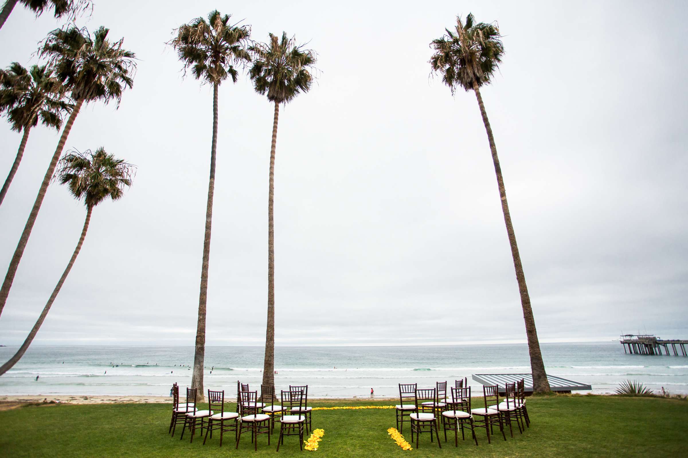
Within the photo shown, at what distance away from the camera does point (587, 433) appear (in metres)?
6.99

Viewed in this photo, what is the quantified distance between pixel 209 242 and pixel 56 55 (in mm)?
8446

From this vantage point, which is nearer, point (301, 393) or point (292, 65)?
point (301, 393)

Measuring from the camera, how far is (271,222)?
14.8 metres

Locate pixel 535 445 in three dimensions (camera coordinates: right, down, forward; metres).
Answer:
(3.71, 4.19, 6.55)

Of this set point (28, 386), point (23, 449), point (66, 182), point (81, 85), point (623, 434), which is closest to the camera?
point (23, 449)

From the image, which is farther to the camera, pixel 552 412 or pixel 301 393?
pixel 552 412

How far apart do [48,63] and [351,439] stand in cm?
1505

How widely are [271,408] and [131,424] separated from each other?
437 centimetres

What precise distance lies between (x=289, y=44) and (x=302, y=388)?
14092 mm

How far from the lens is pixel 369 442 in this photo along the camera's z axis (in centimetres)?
723

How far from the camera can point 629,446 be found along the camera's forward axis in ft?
18.5

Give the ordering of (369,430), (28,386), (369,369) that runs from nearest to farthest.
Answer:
(369,430) < (28,386) < (369,369)

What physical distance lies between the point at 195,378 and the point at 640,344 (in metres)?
102

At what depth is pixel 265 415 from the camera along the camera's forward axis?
724cm

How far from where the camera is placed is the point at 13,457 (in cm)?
505

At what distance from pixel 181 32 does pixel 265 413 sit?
1590 cm

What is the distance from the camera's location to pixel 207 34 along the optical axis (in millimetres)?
15258

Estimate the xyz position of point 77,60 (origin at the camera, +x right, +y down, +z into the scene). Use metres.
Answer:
(-10.49, -6.65, 13.33)

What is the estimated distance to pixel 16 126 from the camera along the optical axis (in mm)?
14719

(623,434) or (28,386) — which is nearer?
(623,434)

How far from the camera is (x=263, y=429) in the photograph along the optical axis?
858 cm

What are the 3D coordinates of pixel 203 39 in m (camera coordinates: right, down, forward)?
(-6.33, -8.57, 15.23)
